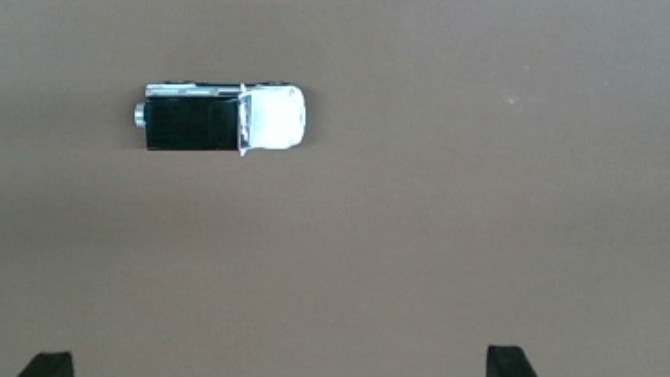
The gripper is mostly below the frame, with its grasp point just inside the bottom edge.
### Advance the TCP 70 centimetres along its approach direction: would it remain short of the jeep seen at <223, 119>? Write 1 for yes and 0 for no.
0

